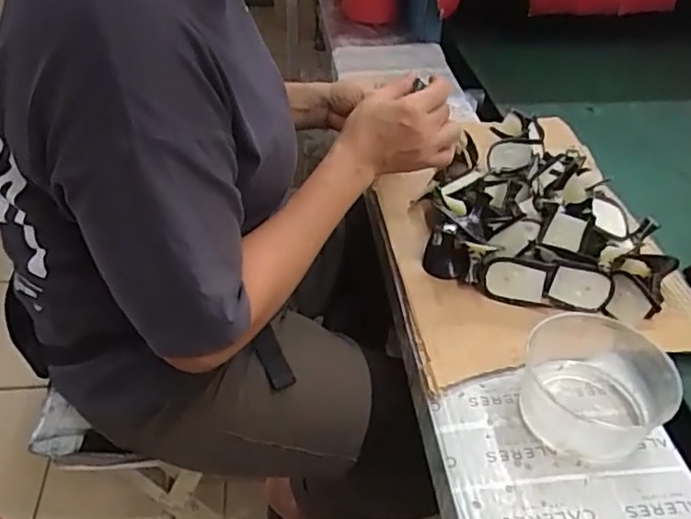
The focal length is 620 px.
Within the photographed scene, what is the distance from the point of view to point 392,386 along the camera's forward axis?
73.0 centimetres

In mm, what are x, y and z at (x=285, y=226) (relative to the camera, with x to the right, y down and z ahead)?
(-62, -33, 636)

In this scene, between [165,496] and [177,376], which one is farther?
[165,496]

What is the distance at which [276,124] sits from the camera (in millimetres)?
592

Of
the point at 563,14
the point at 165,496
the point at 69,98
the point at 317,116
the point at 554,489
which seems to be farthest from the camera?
the point at 563,14

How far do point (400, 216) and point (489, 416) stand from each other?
29.1 centimetres

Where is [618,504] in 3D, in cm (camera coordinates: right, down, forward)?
(20.9, 18.8, 47.7)

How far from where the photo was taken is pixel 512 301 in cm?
63.8

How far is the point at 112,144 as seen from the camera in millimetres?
442

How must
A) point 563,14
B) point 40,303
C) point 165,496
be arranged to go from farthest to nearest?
point 563,14
point 165,496
point 40,303

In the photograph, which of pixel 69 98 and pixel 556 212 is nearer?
pixel 69 98

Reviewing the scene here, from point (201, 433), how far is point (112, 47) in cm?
41.2

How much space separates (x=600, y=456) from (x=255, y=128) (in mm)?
400

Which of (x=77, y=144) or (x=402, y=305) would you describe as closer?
(x=77, y=144)

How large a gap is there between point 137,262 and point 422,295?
0.291 metres

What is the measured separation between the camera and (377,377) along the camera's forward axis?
28.99 inches

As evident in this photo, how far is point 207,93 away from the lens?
0.473 m

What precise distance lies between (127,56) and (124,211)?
0.115m

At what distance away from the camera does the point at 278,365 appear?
2.173ft

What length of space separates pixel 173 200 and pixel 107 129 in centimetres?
6.7

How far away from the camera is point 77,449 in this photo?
0.749 metres

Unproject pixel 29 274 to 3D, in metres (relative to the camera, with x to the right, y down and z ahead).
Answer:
(-0.312, 0.015, 0.605)

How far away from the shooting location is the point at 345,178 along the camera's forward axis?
0.622 m
